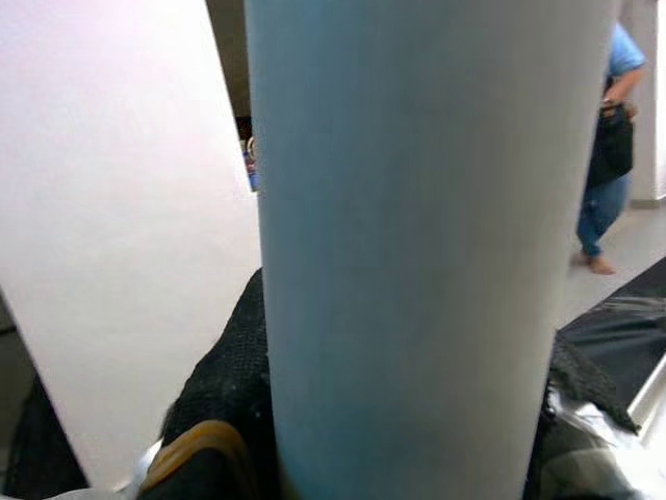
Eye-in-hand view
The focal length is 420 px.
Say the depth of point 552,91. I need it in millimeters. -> 50 millimeters.
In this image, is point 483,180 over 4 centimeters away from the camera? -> Yes.
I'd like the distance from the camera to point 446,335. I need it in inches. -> 2.2 inches.
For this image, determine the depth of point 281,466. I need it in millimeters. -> 61 millimeters.
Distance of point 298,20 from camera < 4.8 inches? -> Yes.
